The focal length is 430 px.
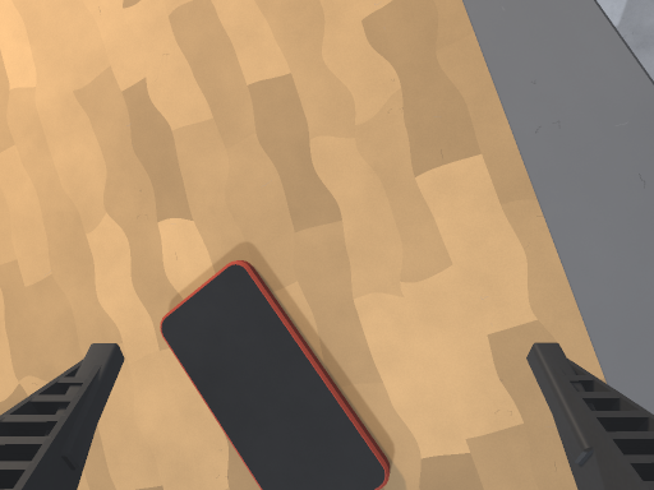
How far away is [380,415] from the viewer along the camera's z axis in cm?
22.6

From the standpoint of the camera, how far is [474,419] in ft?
0.70

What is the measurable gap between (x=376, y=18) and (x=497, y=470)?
0.781 feet

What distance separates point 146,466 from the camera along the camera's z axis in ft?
0.86

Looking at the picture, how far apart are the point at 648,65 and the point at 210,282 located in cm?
112.4

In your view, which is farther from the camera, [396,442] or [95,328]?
[95,328]

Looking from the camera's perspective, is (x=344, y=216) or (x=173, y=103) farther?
(x=173, y=103)

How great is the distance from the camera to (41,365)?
0.28 meters

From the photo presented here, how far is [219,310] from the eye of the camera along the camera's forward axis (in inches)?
9.40

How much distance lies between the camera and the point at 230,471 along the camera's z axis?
247mm

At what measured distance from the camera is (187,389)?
9.99 inches

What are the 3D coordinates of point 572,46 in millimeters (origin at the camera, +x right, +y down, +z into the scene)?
(116, -94, 202)

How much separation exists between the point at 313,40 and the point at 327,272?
0.415ft

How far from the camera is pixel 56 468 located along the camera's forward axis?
8.3cm

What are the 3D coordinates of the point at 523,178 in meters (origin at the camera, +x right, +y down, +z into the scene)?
(0.095, -0.033, 0.207)

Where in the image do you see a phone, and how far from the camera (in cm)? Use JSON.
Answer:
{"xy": [270, 388], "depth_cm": 23.2}

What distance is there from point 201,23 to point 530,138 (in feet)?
0.63

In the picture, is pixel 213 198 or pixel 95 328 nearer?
pixel 213 198
